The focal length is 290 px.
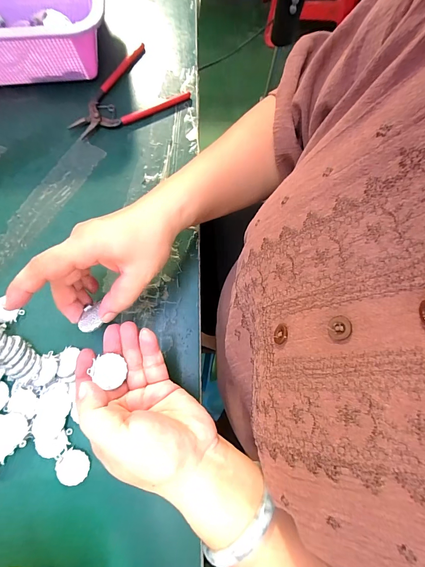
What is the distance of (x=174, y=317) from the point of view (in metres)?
0.303

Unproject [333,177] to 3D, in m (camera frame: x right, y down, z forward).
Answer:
(0.072, -0.063, 0.174)

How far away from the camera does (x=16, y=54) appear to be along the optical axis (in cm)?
34.0

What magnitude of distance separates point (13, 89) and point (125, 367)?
39.2 centimetres

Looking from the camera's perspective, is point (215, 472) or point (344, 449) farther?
point (215, 472)

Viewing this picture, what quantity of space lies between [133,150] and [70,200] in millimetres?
98

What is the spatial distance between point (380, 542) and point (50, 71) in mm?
519

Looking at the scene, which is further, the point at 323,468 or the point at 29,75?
the point at 29,75

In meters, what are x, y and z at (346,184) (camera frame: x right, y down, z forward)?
(0.077, -0.057, 0.167)

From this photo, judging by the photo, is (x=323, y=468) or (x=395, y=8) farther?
(x=395, y=8)

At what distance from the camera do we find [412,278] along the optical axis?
0.462ft

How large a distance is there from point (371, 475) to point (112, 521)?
0.759 ft

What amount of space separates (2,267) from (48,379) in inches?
5.38

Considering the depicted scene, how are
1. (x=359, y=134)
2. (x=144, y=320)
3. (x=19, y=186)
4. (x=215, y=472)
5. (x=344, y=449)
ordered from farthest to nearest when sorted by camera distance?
(x=19, y=186), (x=144, y=320), (x=215, y=472), (x=359, y=134), (x=344, y=449)

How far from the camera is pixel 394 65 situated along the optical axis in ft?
0.505

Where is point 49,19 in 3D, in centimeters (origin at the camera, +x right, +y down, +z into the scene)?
(-20.9, -33.9, 37.4)

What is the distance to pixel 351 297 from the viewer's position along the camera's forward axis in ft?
0.520

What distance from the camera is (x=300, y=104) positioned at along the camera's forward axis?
0.815 ft

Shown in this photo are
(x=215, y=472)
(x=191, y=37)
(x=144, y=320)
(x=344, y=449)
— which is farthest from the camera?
(x=191, y=37)

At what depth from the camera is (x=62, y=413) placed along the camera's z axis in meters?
0.269

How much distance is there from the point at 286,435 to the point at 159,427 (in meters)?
0.080

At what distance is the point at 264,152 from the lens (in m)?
0.277

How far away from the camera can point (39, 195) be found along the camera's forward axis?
33.8cm
